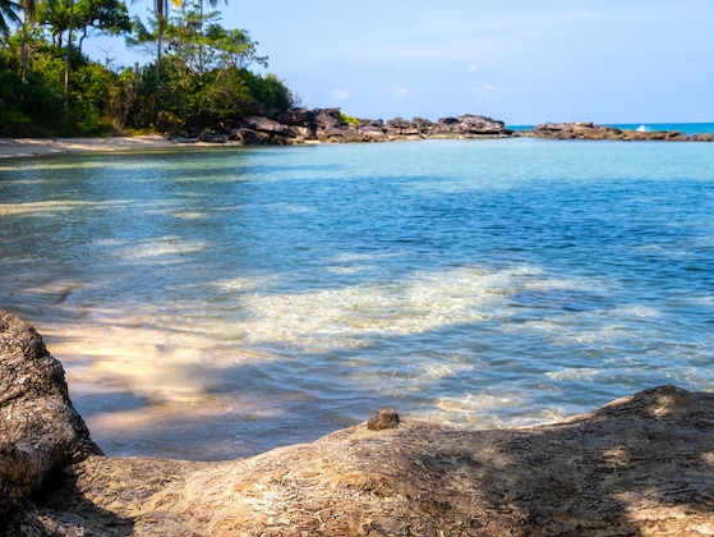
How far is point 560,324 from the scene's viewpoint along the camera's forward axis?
25.3 feet

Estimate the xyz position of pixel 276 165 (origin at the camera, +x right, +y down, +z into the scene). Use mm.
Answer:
(-3960, -5065, 34920)

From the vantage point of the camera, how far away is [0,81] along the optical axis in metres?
36.9

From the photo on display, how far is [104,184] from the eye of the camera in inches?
914

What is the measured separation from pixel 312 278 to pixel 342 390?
462 cm

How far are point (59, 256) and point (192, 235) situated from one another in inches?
118

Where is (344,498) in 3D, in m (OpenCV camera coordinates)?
(-0.04, 0.64, 1.96)

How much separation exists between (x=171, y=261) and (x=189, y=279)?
1.46 meters

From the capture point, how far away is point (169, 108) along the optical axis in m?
51.0

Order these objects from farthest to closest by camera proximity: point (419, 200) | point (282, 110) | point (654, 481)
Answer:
point (282, 110) > point (419, 200) > point (654, 481)

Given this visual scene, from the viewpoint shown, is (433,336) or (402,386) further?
(433,336)

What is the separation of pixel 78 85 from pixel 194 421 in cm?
4968

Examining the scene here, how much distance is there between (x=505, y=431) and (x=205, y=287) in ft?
24.0

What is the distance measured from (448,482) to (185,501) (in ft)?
2.62

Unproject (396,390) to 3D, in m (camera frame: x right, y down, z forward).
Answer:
(0.33, 1.01, 5.80)

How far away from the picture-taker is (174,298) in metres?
8.71

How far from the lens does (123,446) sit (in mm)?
4562

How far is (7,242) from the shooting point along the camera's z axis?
12.4 meters

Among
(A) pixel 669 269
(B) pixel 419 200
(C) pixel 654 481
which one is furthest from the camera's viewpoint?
(B) pixel 419 200

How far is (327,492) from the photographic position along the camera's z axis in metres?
1.99

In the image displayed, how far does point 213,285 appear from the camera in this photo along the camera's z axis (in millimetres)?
9560

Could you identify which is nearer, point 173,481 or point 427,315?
point 173,481

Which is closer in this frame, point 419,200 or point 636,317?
point 636,317
